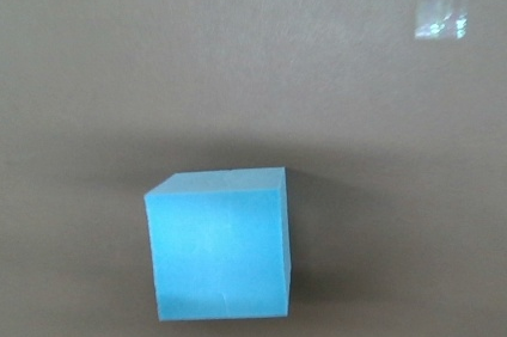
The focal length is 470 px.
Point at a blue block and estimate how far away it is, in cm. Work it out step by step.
Pixel: (219, 241)
Edge pixels: (152, 249), (288, 241)
Size in pixels = √((288 - 152)² + (249 - 241)²) = 136 px
True size ≈ 6.0 cm
Distance from the camera = focal length × true size / size in pixels = 470 × 6.0 / 136 = 20.7 cm
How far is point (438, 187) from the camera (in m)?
0.255
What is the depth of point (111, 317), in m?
0.285
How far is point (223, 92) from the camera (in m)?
0.251
